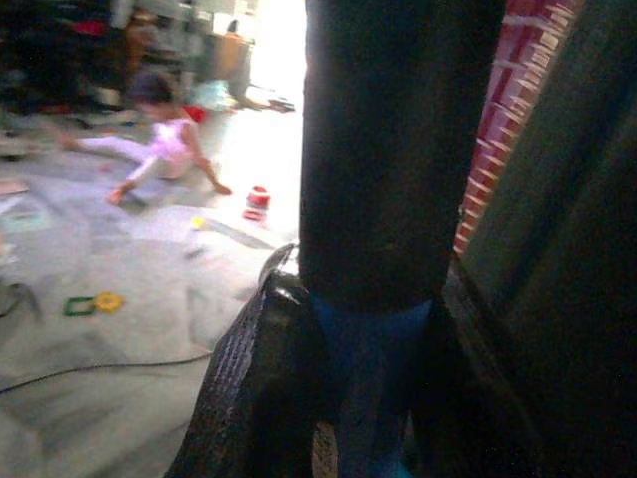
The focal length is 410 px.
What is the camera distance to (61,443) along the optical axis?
816mm

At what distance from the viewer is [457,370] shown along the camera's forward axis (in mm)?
61

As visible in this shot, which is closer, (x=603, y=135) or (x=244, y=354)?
(x=244, y=354)

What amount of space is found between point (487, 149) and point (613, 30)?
0.175m

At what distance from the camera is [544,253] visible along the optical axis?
0.577 metres

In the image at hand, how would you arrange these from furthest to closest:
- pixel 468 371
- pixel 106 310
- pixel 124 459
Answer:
pixel 106 310, pixel 124 459, pixel 468 371

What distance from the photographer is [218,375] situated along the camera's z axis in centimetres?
6.4

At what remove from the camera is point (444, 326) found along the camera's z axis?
0.065 metres

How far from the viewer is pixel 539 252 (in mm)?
579

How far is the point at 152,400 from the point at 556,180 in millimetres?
923

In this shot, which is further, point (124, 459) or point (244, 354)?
point (124, 459)

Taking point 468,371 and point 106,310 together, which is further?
point 106,310

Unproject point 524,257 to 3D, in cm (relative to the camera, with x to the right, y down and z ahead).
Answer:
(30.0, 2.7, 59.0)

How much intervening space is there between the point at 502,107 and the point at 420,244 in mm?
538

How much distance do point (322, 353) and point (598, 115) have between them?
1.850ft

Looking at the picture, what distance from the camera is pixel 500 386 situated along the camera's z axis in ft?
0.186

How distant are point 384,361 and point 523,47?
551mm

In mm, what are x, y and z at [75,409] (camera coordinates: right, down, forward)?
(-526, 369, 880)

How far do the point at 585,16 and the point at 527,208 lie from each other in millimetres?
230

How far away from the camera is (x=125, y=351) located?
3.421ft

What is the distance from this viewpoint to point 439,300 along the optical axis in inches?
2.68

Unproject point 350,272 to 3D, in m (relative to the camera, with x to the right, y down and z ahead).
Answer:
(0.005, 0.005, 0.061)

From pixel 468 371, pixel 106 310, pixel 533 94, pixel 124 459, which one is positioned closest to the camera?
pixel 468 371
